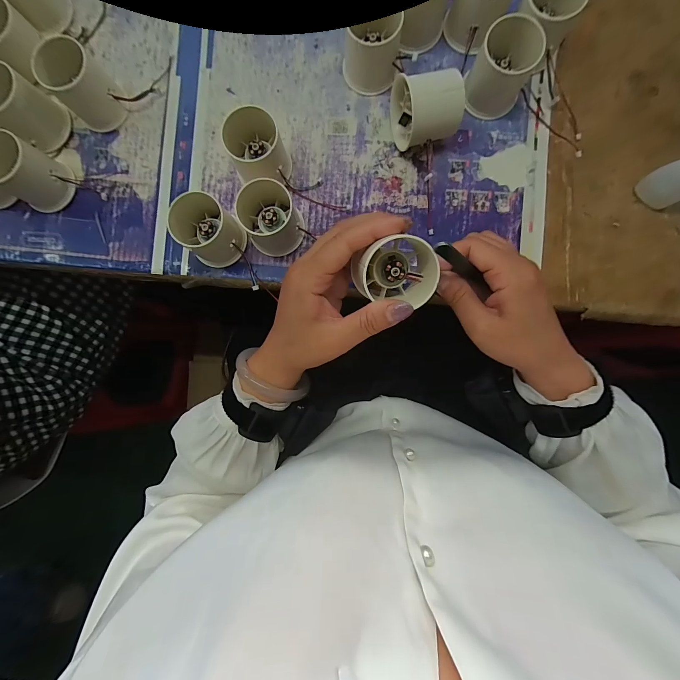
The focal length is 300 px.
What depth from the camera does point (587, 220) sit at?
0.963 ft

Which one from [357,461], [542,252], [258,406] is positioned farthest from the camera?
[542,252]

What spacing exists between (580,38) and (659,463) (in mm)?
405

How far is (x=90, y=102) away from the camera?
29.0cm

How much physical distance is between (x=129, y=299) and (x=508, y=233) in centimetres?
64.4

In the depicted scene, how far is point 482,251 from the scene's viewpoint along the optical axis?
0.700 ft

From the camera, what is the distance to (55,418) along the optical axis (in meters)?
0.487

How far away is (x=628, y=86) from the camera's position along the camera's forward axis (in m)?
0.295

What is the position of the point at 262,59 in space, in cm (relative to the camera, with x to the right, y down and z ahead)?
(-8.1, -29.2, 31.0)

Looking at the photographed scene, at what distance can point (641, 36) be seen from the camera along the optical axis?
0.295 metres

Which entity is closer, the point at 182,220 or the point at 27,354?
the point at 182,220

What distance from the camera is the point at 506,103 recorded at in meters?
0.297

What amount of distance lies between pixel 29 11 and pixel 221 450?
1.553ft

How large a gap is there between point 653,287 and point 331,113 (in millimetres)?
362

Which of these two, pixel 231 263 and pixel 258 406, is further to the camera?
pixel 231 263

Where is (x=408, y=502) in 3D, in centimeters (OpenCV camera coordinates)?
(4.4, 10.6, 19.4)

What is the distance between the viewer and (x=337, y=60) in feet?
1.007

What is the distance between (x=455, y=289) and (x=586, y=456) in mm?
175

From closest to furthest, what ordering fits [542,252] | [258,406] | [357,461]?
[357,461]
[258,406]
[542,252]

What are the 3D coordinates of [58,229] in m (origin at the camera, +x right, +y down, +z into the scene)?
(-0.299, -0.117, 0.316)

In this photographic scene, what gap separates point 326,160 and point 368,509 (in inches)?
12.59

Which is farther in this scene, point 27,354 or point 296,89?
point 27,354

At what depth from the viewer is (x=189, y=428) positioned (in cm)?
27.6
